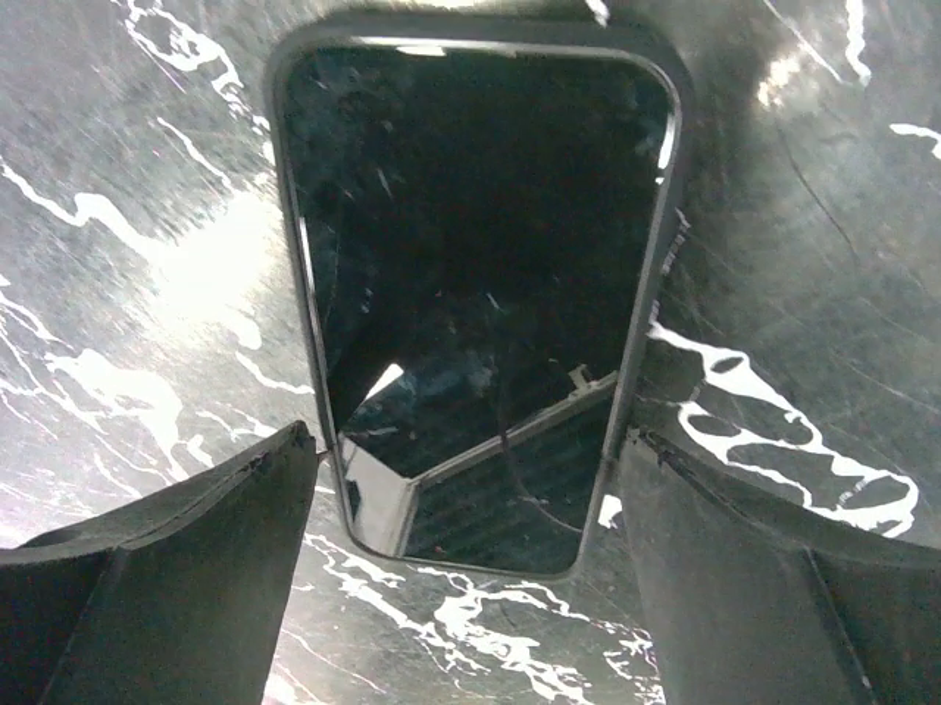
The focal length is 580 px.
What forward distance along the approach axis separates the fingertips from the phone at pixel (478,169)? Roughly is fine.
16 millimetres
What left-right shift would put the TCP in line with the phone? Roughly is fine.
right: 3 millimetres
